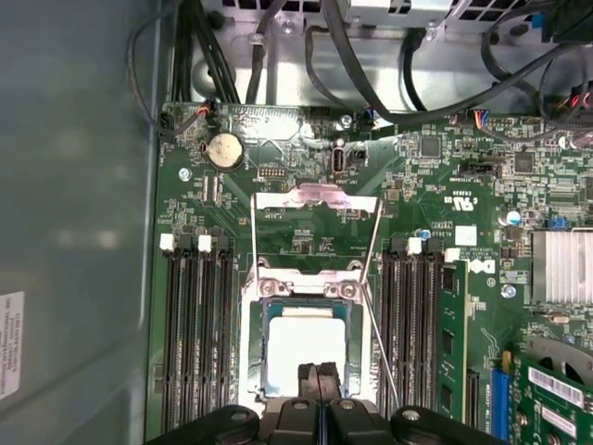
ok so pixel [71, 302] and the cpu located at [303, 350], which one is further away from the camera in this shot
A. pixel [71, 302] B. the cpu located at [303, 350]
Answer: B
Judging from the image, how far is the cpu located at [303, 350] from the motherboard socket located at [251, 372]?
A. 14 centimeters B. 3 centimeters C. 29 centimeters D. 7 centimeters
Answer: B
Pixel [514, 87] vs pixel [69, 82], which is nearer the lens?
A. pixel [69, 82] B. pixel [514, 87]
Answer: A
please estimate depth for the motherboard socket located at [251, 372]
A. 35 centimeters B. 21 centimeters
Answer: B
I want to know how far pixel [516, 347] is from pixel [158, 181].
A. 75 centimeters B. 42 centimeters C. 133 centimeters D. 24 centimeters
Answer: D
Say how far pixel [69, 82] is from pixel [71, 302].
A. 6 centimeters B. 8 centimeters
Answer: B
